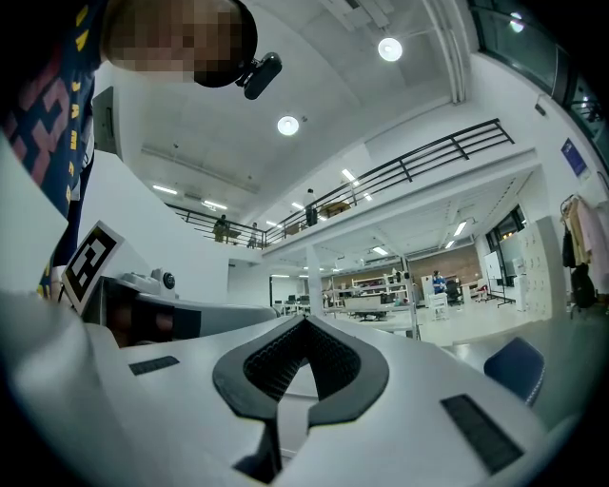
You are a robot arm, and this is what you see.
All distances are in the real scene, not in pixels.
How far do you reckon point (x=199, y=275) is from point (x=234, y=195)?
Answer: 4.44 metres.
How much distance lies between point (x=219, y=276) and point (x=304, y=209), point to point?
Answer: 2.91 metres.
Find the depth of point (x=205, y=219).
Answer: 3.94 metres.
